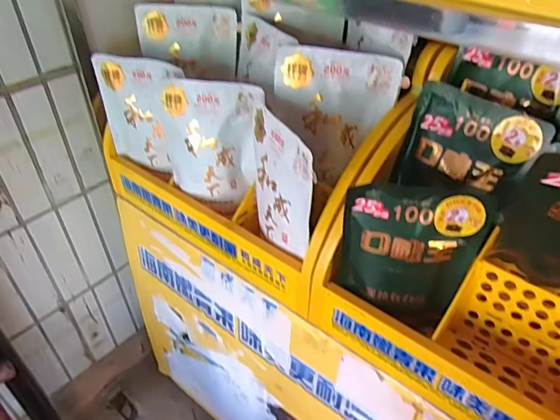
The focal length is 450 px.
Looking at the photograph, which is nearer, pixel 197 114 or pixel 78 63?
pixel 197 114

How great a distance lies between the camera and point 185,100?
2.329ft

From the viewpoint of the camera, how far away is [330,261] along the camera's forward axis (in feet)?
1.991

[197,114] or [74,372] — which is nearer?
[197,114]

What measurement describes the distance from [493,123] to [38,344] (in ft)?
3.613

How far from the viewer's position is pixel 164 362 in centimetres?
127.0

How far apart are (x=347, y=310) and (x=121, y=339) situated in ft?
2.989

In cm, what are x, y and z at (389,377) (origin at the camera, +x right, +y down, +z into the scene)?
(15.3, 23.2, 62.8)

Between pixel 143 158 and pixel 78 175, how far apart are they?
0.811 feet

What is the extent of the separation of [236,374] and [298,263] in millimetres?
441

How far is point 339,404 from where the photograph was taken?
745mm

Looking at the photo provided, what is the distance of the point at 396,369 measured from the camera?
1.961ft

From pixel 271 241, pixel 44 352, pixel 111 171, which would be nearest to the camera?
pixel 271 241

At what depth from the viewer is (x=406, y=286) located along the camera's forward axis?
22.60 inches

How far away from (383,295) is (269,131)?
0.265 m

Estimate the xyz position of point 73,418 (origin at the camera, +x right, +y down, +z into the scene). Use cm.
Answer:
(-57.2, 57.9, 125.3)

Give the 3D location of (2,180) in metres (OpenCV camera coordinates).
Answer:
(-0.552, -0.059, 0.900)

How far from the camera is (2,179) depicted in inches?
35.44

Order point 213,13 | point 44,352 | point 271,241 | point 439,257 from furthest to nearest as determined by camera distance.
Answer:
point 44,352 > point 213,13 > point 271,241 > point 439,257

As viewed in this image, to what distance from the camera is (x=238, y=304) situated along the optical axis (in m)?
0.822

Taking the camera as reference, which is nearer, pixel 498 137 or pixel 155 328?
pixel 498 137

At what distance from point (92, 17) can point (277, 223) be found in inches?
21.14

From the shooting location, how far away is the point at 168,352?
1.198 m
